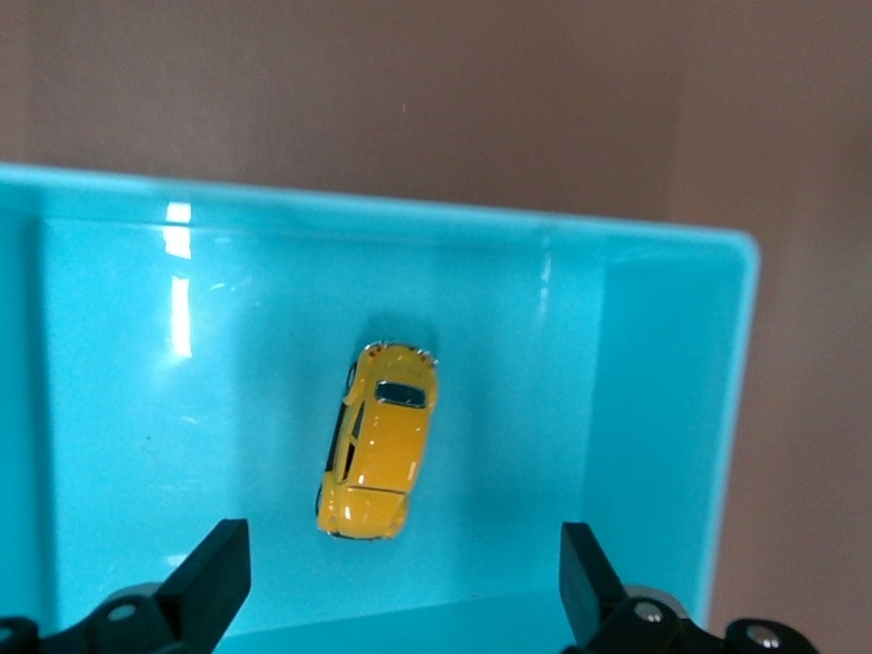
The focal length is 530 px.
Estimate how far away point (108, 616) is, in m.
0.102
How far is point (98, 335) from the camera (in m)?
0.237
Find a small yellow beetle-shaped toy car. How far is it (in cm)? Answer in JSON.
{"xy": [379, 440], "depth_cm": 24.4}
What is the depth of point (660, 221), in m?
0.318
